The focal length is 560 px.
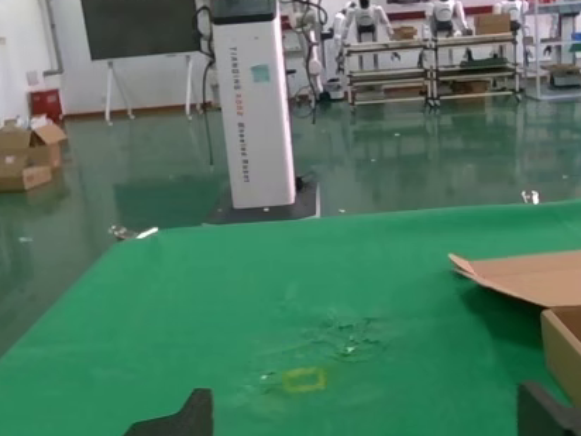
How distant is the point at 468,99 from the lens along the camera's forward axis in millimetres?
5532

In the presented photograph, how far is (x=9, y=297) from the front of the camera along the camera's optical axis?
2734mm

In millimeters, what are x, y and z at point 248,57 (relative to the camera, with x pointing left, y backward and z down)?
(207, -2735, -804)

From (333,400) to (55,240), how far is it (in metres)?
3.19

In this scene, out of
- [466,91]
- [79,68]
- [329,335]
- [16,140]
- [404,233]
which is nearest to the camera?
[329,335]

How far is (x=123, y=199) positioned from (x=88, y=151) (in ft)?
5.15

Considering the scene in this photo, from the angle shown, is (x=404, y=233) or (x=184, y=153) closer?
(x=404, y=233)

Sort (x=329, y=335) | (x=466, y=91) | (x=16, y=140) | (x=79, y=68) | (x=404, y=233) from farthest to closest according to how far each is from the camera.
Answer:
1. (x=79, y=68)
2. (x=466, y=91)
3. (x=16, y=140)
4. (x=404, y=233)
5. (x=329, y=335)

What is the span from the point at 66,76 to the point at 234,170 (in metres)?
4.98

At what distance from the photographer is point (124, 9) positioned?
629.5cm

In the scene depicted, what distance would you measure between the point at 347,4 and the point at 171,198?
3769 millimetres

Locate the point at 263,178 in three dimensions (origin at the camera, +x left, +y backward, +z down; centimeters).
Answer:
(14.1, -291.1, -20.9)

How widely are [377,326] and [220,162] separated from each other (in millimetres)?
4070

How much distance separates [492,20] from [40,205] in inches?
181.15

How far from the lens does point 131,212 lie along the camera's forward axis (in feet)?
12.03

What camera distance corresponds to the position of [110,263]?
2.672ft

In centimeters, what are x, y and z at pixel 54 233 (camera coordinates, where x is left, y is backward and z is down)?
(143.0, -344.9, 9.0)

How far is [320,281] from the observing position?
0.71m

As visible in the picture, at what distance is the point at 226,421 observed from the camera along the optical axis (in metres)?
0.49

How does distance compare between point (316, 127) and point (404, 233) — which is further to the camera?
point (316, 127)

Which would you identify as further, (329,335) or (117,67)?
(117,67)

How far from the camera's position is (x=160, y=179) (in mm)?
4268

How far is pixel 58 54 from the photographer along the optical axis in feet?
22.62
